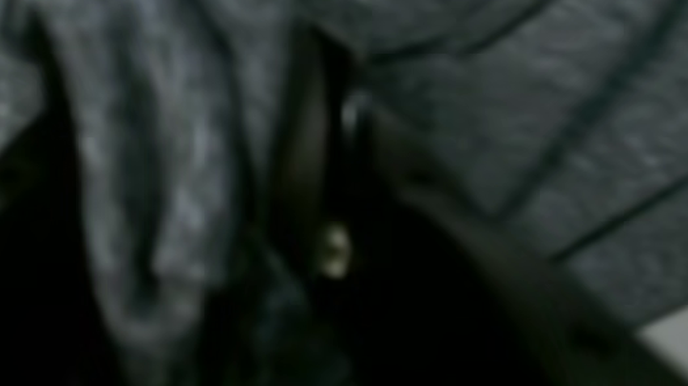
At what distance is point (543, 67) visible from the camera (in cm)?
15.5

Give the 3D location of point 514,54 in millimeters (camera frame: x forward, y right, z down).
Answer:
(155, 35, -30)

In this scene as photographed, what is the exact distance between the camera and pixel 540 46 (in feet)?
0.509

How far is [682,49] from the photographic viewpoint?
16.2 cm

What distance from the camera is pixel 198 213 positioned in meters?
0.089

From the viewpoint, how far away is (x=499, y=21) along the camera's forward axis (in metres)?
0.155

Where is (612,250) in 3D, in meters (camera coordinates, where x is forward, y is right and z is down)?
(0.166, 0.056, 0.011)

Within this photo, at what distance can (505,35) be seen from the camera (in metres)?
0.156

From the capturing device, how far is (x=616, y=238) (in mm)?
165

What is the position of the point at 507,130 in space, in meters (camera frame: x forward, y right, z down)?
(0.157, 0.033, -0.014)

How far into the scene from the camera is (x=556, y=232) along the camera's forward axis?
0.534ft

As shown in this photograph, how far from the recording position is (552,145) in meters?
0.159
